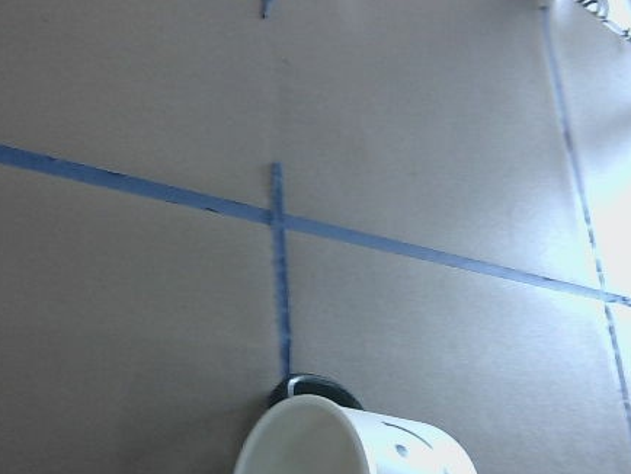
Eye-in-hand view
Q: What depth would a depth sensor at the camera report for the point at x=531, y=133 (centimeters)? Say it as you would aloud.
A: Sixty-seven centimetres.
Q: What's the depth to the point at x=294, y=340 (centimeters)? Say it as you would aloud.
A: Thirty-eight centimetres.
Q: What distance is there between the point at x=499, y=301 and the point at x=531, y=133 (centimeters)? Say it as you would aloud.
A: Twenty-one centimetres.
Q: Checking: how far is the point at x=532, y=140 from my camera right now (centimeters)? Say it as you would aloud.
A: Sixty-six centimetres.
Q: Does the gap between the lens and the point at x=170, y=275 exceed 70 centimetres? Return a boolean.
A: False
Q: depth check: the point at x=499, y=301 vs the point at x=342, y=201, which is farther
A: The point at x=499, y=301.
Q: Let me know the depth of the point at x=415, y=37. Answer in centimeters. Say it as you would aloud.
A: Fifty-eight centimetres.
